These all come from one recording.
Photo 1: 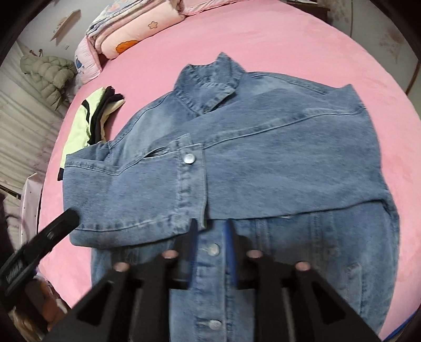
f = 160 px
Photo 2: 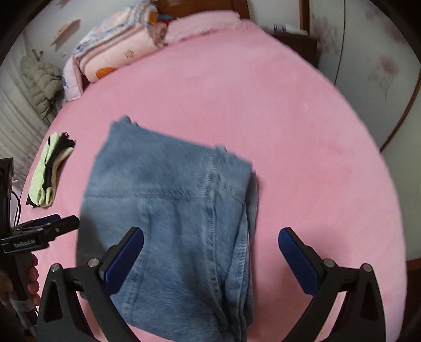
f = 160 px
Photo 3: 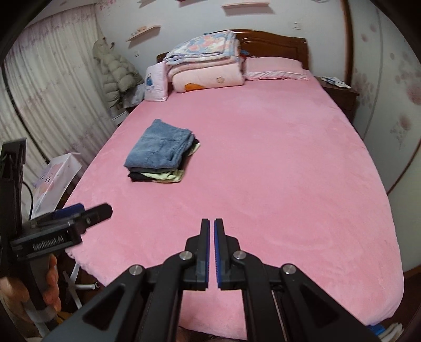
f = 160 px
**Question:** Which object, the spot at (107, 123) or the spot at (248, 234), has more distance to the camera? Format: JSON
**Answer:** {"result": "spot at (107, 123)"}

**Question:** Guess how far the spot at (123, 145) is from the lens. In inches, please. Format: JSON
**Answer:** {"result_in": 36.7}

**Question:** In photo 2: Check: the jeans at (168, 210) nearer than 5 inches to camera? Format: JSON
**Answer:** {"result": false}

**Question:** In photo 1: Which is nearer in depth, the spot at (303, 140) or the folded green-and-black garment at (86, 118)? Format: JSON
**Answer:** {"result": "spot at (303, 140)"}

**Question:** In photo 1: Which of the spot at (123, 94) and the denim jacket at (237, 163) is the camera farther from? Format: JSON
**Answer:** {"result": "spot at (123, 94)"}

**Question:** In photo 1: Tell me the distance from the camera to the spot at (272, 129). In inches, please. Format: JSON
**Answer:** {"result_in": 8.3}

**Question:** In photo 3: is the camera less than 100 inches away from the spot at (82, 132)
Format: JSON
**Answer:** {"result": true}

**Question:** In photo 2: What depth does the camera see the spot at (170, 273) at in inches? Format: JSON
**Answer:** {"result_in": 6.5}

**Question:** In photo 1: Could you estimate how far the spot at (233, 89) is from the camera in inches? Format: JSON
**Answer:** {"result_in": 9.9}

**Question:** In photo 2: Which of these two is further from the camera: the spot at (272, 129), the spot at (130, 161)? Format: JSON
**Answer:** {"result": "spot at (272, 129)"}

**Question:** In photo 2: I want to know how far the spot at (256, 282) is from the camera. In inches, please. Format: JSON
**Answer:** {"result_in": 6.2}

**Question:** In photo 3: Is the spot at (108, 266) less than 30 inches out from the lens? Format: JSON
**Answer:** {"result": true}

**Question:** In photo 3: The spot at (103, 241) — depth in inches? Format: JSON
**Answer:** {"result_in": 19.7}

